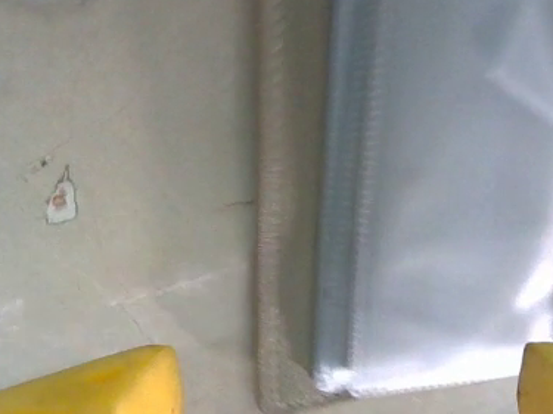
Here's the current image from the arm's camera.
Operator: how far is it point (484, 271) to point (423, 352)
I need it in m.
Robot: 0.024 meters
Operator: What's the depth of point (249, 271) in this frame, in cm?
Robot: 12.9 centimeters
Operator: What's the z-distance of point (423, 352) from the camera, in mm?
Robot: 137 millimeters
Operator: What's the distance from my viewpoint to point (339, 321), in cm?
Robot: 13.0 centimeters
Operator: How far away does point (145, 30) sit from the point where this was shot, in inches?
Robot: 4.3 inches
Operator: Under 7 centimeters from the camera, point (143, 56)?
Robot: Nope
